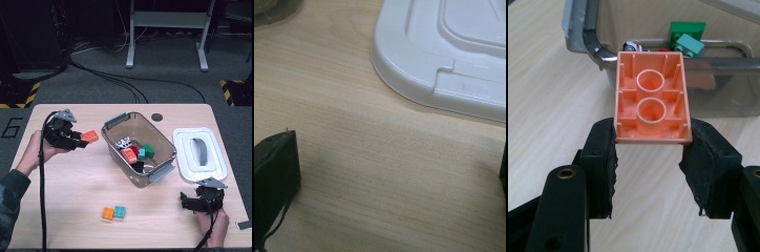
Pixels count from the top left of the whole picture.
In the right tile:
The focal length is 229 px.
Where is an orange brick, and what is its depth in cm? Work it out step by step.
Location: (651, 97)
Edge pixels: (616, 98), (686, 98)
Size in pixels = 686 − 616 = 70 px
Physical size ≈ 3.2 cm
Depth = focal length × physical size ÷ size in pixels = 229 × 3.2 ÷ 70 = 10.5 cm
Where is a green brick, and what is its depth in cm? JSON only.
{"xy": [688, 28], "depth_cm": 30.2}
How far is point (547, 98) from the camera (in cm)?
30.1
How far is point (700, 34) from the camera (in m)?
0.31
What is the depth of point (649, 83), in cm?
11.7
